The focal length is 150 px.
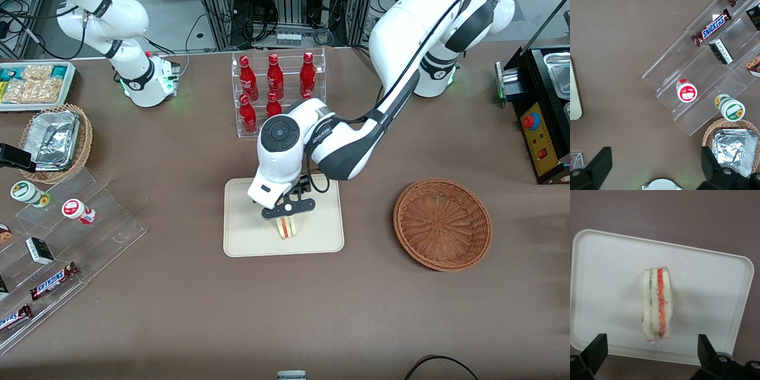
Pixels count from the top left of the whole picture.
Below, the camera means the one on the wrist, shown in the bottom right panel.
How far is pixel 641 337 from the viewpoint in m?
0.355

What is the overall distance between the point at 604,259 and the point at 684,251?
170 mm

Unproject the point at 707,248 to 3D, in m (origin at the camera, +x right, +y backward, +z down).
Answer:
(0.090, -0.327, -0.078)

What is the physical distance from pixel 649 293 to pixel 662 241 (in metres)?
0.114

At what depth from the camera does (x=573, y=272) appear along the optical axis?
32.2 cm

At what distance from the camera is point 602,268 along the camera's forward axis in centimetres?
32.6

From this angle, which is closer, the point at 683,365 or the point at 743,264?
the point at 743,264

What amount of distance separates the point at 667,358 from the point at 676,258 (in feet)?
0.768

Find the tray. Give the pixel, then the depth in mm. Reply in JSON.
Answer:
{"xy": [596, 269], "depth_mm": 326}

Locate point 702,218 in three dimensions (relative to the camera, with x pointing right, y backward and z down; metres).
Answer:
(0.078, -0.317, -0.137)

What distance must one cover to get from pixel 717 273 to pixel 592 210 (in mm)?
288

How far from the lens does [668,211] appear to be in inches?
12.31

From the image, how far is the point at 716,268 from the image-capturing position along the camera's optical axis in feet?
1.096

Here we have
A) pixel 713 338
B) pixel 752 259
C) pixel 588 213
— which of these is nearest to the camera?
pixel 588 213

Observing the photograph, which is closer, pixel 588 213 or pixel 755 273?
pixel 588 213

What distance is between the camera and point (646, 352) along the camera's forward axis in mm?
361

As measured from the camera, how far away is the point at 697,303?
0.346m

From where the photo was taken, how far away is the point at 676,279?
33.5 cm
